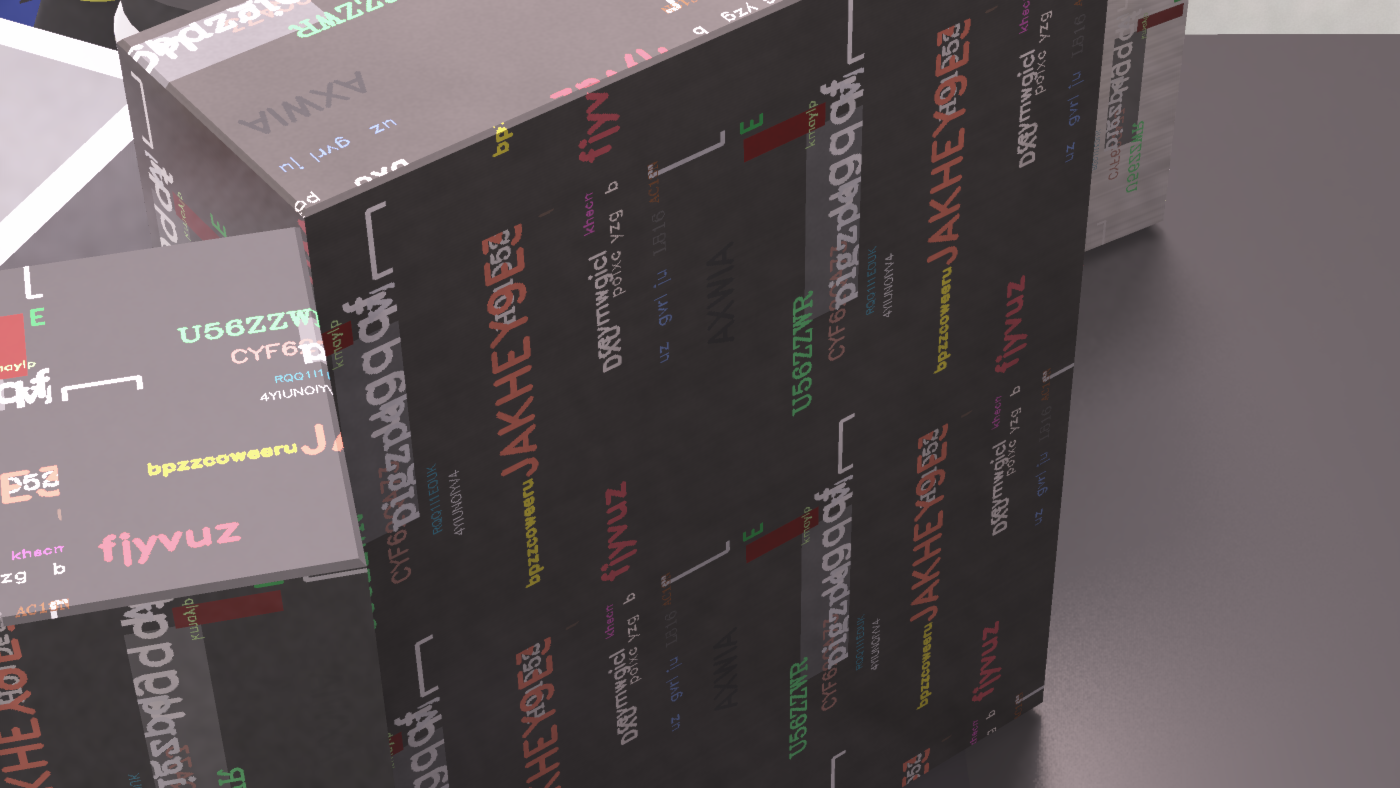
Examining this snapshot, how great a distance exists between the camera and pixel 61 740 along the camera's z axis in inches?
14.07

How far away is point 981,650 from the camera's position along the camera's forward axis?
585 millimetres

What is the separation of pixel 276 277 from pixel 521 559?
0.102 metres

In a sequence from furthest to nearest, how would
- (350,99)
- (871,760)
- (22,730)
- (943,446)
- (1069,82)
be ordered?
(871,760) > (943,446) > (1069,82) > (350,99) > (22,730)

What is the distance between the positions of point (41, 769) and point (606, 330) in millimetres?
134

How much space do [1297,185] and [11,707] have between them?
0.475 meters

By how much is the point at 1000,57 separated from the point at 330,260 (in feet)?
0.430

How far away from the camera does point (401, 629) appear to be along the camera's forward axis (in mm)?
469

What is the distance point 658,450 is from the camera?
48.6 cm

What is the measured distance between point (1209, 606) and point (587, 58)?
0.258 m

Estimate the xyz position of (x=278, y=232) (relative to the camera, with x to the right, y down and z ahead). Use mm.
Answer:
(-58, -22, 398)

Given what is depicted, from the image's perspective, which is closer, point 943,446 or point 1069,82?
point 1069,82

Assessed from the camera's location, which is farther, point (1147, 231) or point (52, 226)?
point (1147, 231)

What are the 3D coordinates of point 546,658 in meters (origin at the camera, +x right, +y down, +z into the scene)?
(-0.026, 0.046, 0.497)

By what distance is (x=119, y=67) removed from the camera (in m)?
0.586

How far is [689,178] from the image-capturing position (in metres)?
0.454

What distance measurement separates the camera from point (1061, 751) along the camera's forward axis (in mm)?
605

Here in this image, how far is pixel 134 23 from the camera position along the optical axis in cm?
59.7

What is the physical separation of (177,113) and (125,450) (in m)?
0.084

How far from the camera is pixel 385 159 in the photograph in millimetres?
417

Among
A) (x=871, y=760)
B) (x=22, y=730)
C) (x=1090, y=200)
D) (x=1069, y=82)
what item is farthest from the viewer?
(x=1090, y=200)

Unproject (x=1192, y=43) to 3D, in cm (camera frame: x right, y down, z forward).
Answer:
(13.7, -9.7, 80.1)
